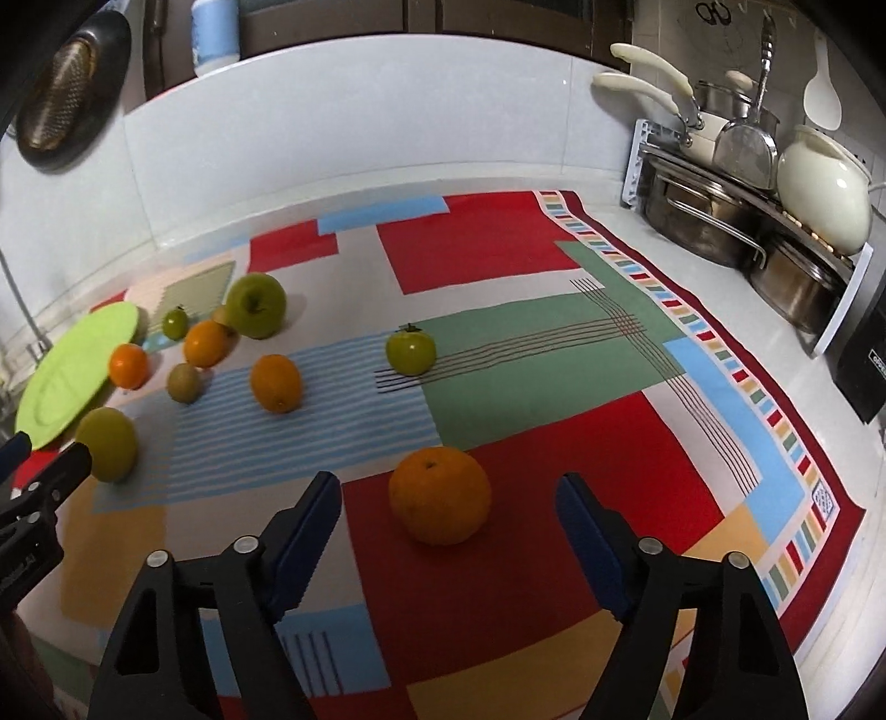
Operator: If a banner gradually covered the image from the top down, which of the green apple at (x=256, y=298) or the big orange at (x=438, y=488) would be hidden first?
Robot: the green apple
Operator: Which side of the frame, left or right, would you cut away to lose the green apple while keeping the big orange at (x=438, y=488)?
Robot: left
Operator: Suppose this picture is shown in an ordinary, unmirrored preview. Does the green apple appear on the left or right side of the big orange at (x=438, y=488)?
Robot: left
Operator: If this image were a map with north pointing down, which of the green apple or the big orange at (x=438, y=488) would lie further north?
Robot: the big orange
Operator: Towing the green apple and the big orange at (x=438, y=488) away from the lens together, is the big orange at (x=438, y=488) the trailing one?
Robot: yes
